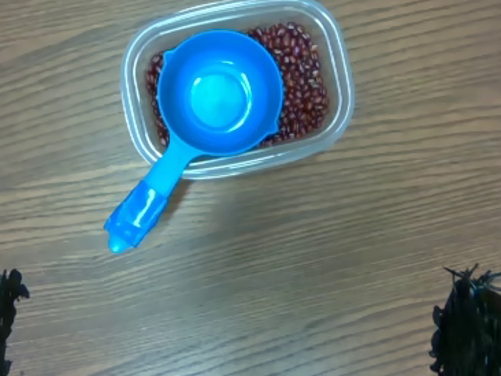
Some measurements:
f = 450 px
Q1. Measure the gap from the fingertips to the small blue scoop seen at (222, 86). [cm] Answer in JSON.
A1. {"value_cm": 25.2}

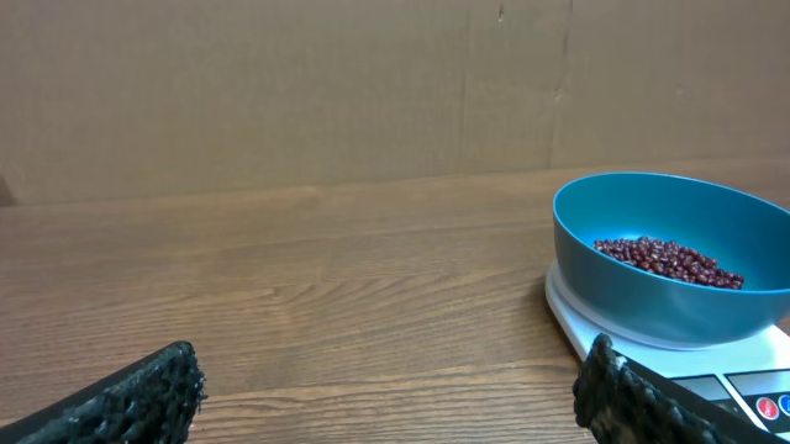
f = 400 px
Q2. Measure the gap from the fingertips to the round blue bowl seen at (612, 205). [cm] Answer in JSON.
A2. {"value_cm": 34.4}

